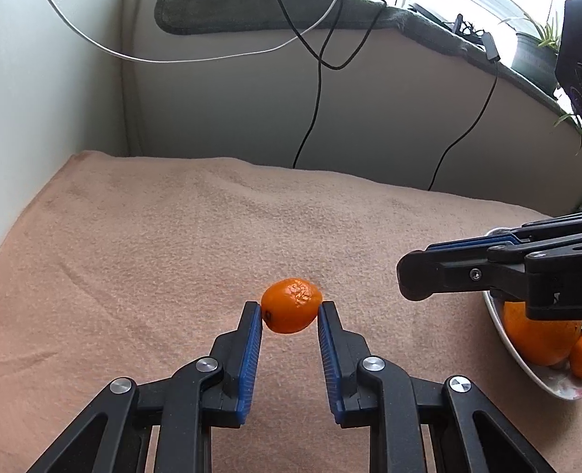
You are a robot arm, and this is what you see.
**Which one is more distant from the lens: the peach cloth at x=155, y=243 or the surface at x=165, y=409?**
peach cloth at x=155, y=243

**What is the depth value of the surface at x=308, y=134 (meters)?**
0.38

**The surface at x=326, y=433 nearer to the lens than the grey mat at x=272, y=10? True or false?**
True.

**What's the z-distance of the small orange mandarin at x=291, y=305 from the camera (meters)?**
0.12

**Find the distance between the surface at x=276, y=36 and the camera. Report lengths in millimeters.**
292

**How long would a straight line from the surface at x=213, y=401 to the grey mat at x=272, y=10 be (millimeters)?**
376

